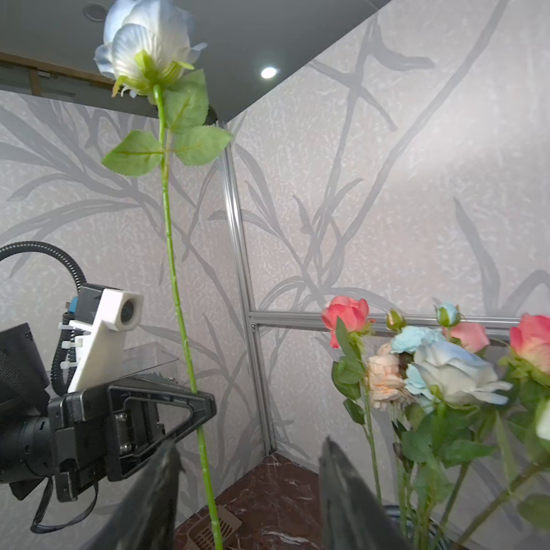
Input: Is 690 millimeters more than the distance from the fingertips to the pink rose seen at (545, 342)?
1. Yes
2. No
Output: 1.
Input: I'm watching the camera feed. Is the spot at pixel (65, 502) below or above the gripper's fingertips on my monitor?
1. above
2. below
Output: 2.
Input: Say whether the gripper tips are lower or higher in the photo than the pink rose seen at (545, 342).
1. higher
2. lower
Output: 2.
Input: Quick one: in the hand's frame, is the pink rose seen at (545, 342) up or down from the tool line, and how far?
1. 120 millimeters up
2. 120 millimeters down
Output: 2.
